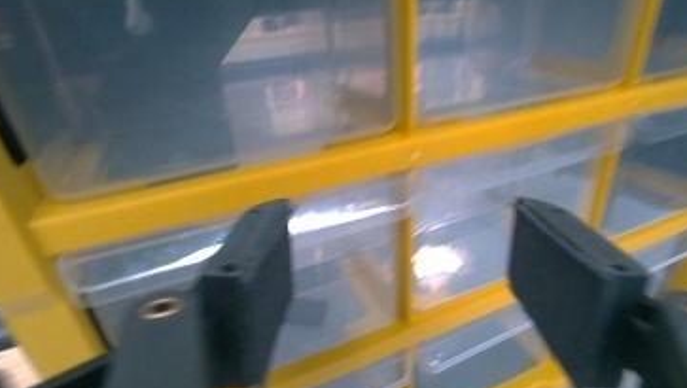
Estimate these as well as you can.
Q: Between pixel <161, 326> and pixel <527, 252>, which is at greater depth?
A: Pixel <527, 252>
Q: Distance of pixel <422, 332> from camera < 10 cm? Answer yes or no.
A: No
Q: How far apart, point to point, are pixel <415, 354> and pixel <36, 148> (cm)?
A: 17.2 cm
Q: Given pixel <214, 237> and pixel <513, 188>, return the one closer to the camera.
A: Pixel <214, 237>
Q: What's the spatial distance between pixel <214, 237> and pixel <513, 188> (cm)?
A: 13.7 cm
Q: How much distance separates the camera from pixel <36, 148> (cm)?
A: 11.3 cm
